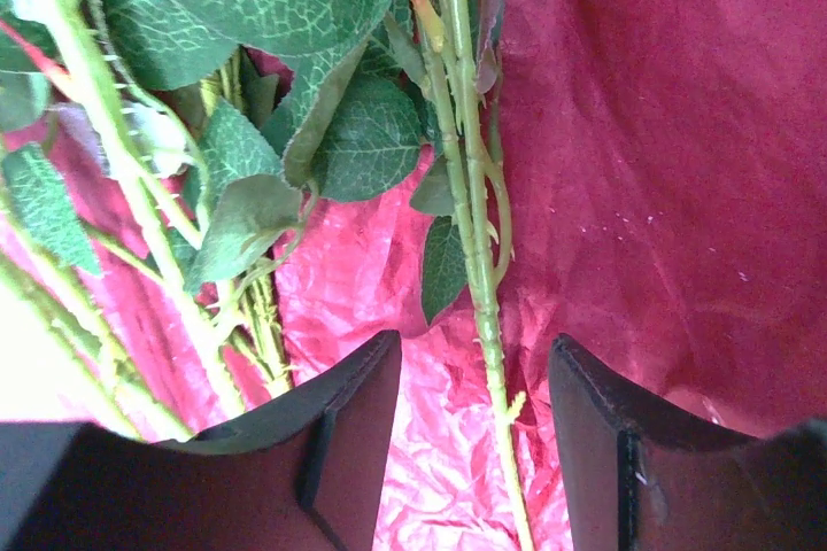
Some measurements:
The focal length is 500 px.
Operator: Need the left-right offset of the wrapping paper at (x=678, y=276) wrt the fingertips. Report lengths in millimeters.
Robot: 57 mm right.
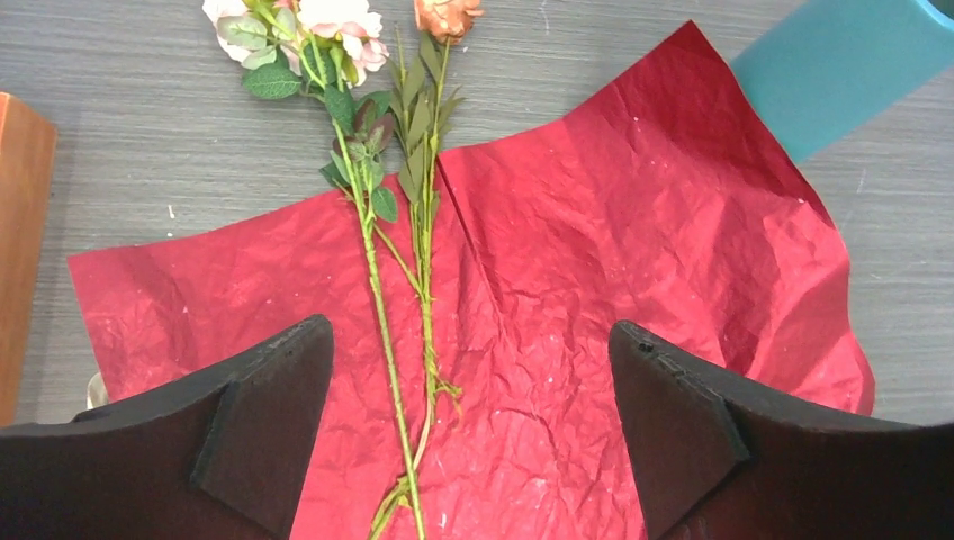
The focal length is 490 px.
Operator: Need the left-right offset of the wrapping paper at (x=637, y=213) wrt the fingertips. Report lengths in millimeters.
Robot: 134 mm right.
